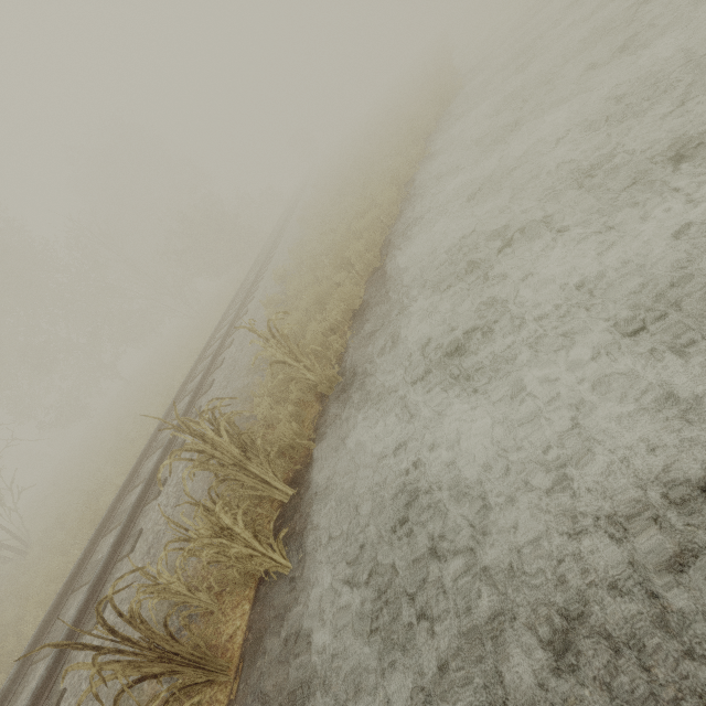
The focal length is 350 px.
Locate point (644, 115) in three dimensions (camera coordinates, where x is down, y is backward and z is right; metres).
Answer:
(-3.41, -5.06, 4.18)

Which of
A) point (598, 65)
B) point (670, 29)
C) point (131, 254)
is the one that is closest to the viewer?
point (670, 29)

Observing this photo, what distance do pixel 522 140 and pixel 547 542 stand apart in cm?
792

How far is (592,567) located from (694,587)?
49 cm

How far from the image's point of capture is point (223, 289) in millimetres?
29250

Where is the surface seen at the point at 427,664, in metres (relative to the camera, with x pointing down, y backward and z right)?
(2.31, -2.61, 0.55)

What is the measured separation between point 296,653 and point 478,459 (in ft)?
8.28

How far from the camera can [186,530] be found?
3.87 m

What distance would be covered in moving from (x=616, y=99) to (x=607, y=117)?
0.50 metres

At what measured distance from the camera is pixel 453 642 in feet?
8.47

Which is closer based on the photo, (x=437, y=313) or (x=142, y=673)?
(x=142, y=673)

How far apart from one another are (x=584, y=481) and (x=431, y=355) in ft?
8.18

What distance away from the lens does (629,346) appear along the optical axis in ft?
10.2

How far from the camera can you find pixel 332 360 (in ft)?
21.5

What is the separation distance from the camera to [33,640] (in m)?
5.62

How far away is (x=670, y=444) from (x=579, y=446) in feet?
1.84

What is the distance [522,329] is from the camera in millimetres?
4098

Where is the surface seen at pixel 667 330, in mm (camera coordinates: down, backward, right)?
(-191, -2977, 2656)

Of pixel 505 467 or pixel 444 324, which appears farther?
pixel 444 324

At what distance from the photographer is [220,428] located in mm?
4836

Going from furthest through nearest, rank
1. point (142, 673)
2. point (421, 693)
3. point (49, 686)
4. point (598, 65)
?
point (598, 65) > point (49, 686) > point (142, 673) > point (421, 693)

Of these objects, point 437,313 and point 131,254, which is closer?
point 437,313

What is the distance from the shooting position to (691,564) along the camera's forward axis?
6.73 ft
